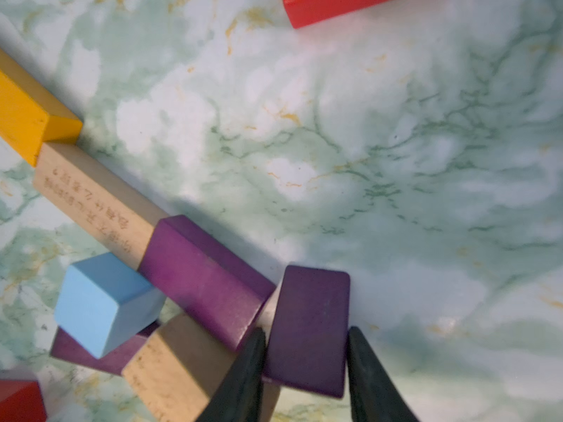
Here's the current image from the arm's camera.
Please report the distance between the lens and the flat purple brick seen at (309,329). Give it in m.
0.090
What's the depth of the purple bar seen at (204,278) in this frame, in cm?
10.7
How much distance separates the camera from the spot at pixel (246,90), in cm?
10.9
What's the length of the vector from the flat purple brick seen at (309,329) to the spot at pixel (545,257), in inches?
3.6
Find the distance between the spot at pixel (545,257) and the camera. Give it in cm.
8.0
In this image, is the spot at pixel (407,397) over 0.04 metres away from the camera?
yes
